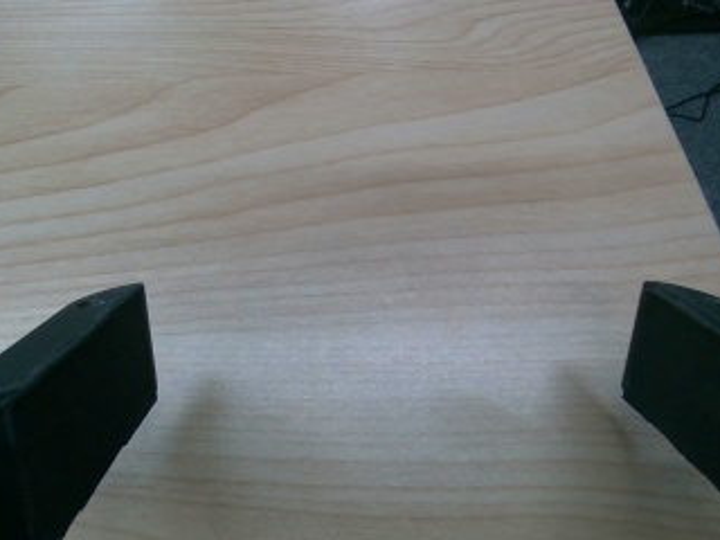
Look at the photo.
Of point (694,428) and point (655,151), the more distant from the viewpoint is point (655,151).
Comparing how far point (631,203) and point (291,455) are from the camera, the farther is point (631,203).
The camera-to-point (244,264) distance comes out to 12.2 centimeters.
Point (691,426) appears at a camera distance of 7.4 centimeters.
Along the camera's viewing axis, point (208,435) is 10.3 centimeters out.
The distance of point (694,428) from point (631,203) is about 7.3 centimeters.
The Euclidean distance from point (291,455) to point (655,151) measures 12.6 centimeters.
